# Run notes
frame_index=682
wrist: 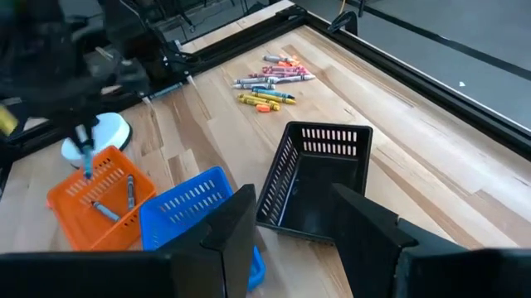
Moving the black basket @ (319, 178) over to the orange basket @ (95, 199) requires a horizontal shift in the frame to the left.
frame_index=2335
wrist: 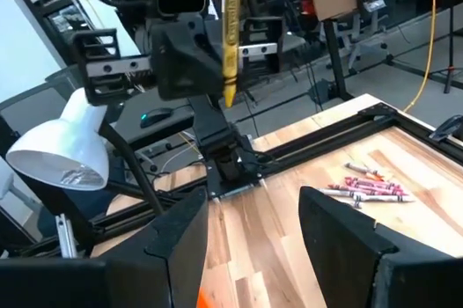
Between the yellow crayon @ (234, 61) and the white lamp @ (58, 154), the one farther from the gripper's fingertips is the white lamp.
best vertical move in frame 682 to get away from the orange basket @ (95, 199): up
